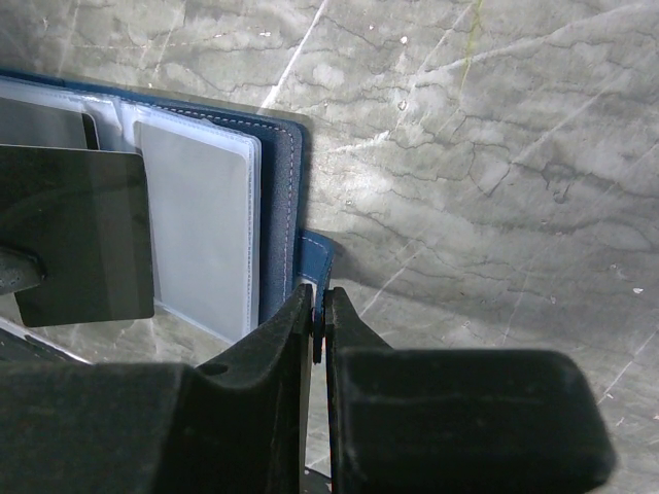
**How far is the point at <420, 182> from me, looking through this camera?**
Roughly 13.5 centimetres.

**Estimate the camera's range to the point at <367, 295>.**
Estimated at 16.3 centimetres.

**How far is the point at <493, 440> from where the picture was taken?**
Approximately 3.0 centimetres.

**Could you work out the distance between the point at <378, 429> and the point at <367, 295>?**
It comes to 13.3 centimetres.

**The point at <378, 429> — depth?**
About 3.0 centimetres from the camera.

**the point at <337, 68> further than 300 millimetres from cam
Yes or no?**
no

